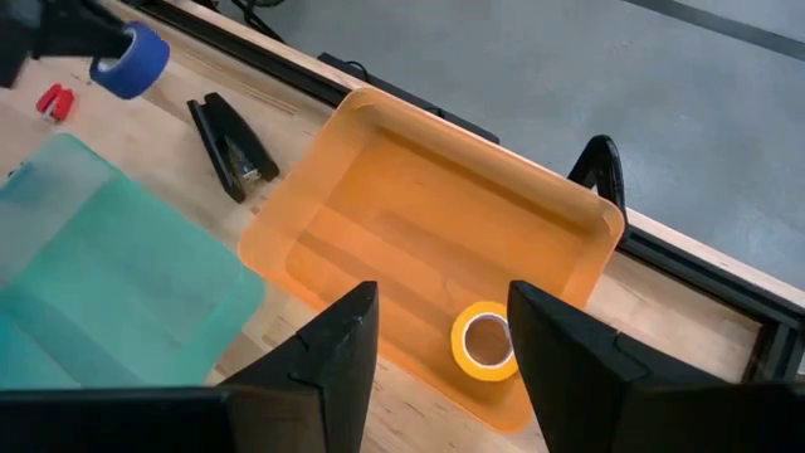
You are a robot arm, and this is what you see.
how much further does the gripper need to advance to be level with the orange tray at pixel (409, 208)
Give it in m. Just the number.
0.278
How far does the hand need to go straight ahead to be even with the blue tape roll at pixel (127, 76)? Give it in m. Just the number.
0.247
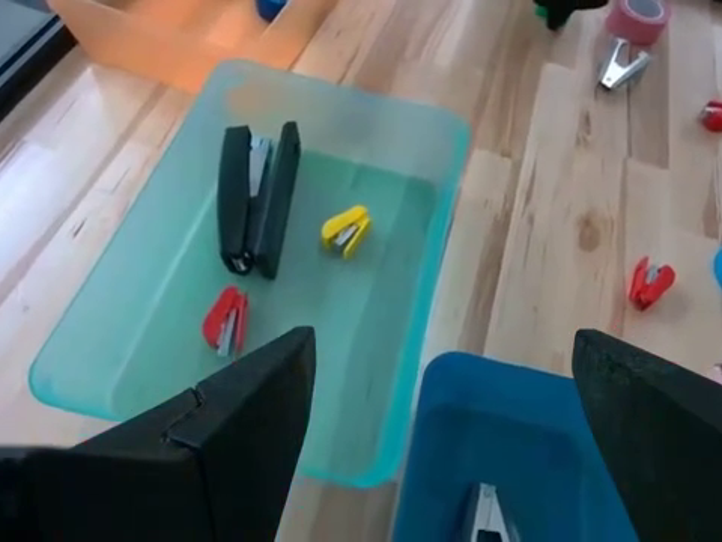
how much further does the gripper need to advance to be level with the deep blue bin at pixel (501, 431)
Give it in m. Just the number.
0.166
How far does the hand need to go straight ahead to be even with the teal bin at pixel (124, 354)? Give it in m. Just the number.
0.174
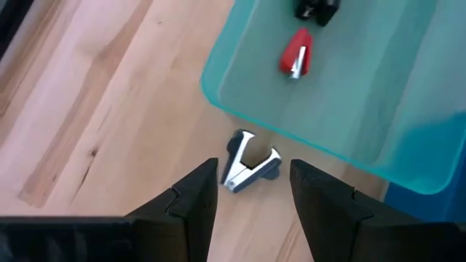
how much further does the gripper need to advance to be level with the small red stapler remover at pixel (295, 61)
Give it in m. Just the number.
0.127
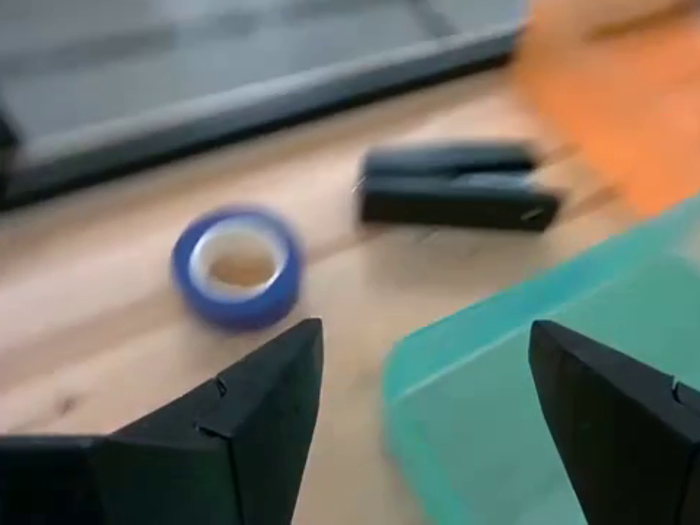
how much further does the gripper need to advance to be level with the blue tape roll at pixel (245, 306)
Give it in m. Just the number.
0.106
